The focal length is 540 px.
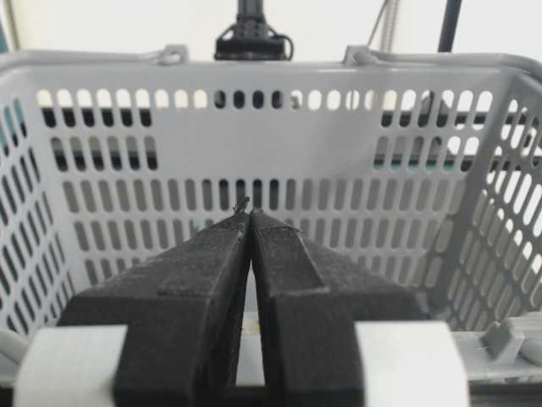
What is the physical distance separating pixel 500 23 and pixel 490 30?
0.073 ft

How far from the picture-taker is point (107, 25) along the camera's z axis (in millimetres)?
1085

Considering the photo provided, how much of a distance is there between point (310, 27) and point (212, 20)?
0.195 m

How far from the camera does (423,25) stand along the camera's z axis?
108.5 centimetres

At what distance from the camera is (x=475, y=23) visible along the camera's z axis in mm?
1080

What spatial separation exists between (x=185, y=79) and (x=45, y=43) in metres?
0.842

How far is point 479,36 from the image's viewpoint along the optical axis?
109.5cm

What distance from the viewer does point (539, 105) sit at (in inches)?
14.72

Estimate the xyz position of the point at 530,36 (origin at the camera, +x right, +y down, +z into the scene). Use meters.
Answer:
(0.551, -0.333, 1.095)

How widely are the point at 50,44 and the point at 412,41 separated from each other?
0.745 metres

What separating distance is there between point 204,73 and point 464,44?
871 millimetres

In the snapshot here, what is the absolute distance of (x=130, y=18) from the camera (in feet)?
3.529

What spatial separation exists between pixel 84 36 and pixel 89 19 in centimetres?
3.8

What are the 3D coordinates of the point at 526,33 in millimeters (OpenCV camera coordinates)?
(541, -339, 1091)

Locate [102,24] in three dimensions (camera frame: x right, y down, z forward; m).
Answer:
(-0.319, -0.354, 1.084)

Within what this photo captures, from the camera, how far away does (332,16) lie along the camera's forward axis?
41.92 inches

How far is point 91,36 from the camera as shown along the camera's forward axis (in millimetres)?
1099

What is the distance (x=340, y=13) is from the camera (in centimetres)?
106.2
